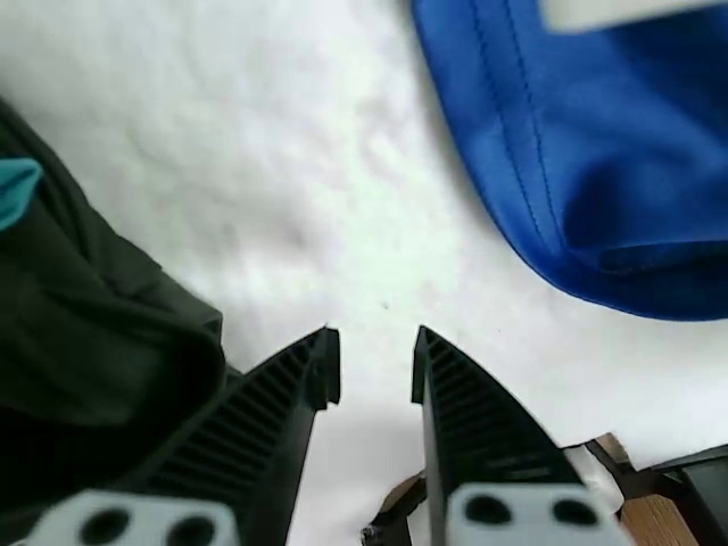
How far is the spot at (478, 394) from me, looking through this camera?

I'd estimate 0.104 m.

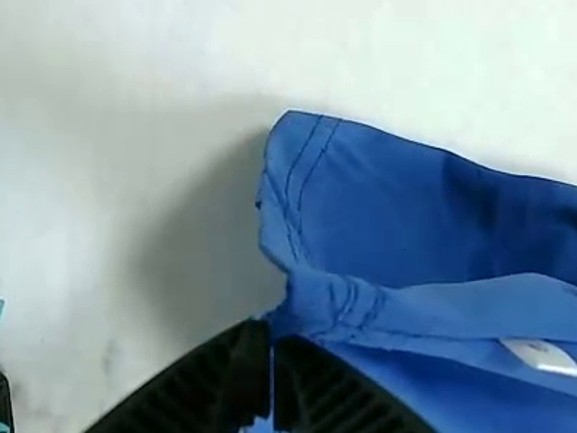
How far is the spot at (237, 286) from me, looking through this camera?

I'd estimate 0.273 m.

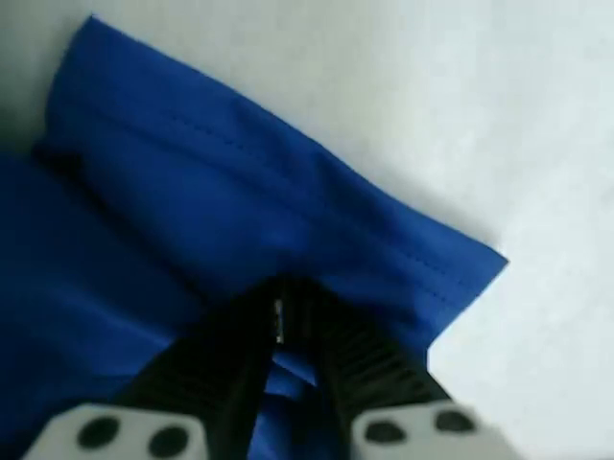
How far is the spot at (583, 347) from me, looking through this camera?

I'd estimate 0.137 m.

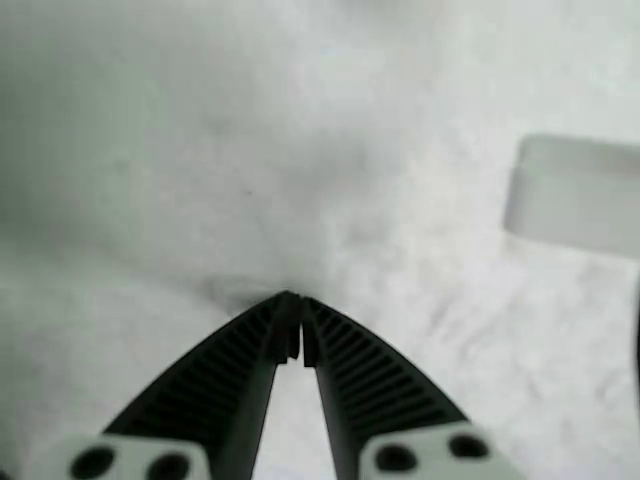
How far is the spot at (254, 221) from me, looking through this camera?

I'd estimate 0.162 m.

